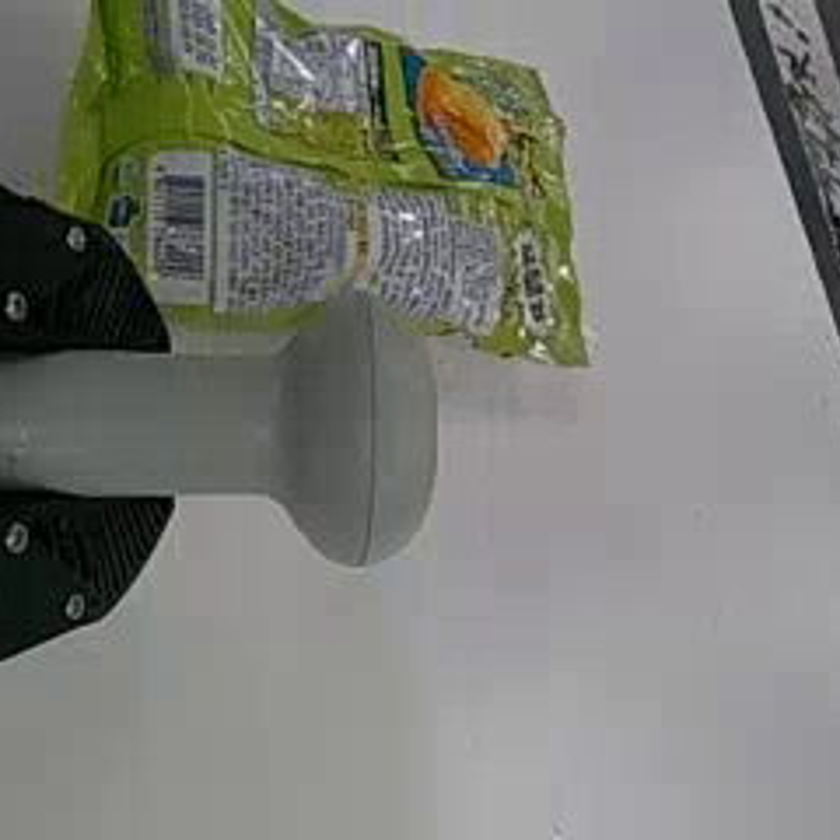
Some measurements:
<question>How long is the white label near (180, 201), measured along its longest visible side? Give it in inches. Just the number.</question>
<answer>2.1</answer>
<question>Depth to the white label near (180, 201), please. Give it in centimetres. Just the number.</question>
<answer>26.4</answer>
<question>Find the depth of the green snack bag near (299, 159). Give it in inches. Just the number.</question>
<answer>11.4</answer>
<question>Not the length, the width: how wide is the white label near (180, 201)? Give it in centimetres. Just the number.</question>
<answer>2.0</answer>
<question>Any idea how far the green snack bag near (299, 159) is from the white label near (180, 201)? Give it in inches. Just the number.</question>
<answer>2.0</answer>
